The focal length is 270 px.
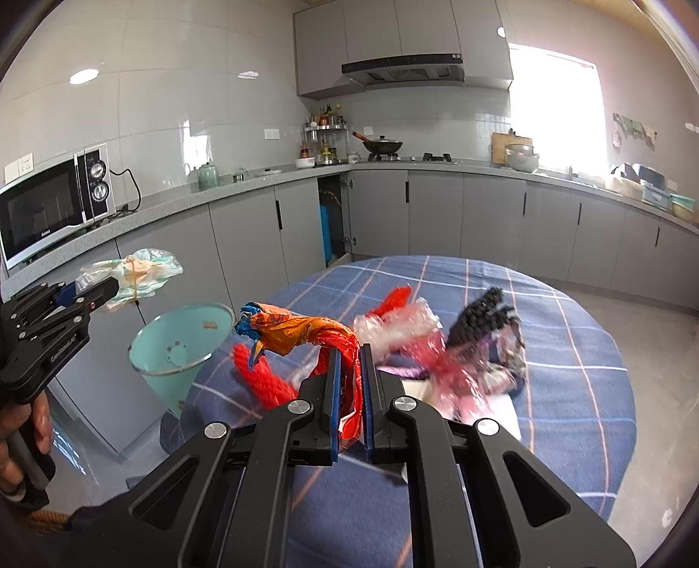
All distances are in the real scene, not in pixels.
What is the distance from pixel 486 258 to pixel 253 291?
1.530 metres

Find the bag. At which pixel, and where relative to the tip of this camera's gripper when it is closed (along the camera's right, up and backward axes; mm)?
[140, 273], offset (-208, 50, -85)

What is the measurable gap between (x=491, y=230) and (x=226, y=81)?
2084mm

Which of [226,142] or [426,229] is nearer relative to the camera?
[226,142]

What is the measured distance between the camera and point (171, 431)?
1.498ft

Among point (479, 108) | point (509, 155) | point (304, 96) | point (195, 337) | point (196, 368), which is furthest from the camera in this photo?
point (304, 96)

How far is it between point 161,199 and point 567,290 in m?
2.695

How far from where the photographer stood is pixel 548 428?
186 millimetres

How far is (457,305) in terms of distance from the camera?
1.380 ft

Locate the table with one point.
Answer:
(568, 393)

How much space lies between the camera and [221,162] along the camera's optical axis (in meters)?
1.501

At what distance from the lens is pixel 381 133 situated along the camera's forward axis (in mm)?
2140

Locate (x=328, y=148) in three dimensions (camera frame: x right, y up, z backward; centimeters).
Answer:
(-16.0, 129.4, -228.9)

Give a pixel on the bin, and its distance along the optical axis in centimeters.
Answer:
[184,345], 51.1 centimeters

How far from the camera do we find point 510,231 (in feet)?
5.084

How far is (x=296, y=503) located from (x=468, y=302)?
39.2cm

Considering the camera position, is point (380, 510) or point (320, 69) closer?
point (380, 510)

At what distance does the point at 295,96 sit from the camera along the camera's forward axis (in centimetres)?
193.3

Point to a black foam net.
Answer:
[481, 315]

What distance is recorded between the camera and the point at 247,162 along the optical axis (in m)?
1.692

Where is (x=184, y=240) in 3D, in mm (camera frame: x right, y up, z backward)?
(-576, 166, -830)
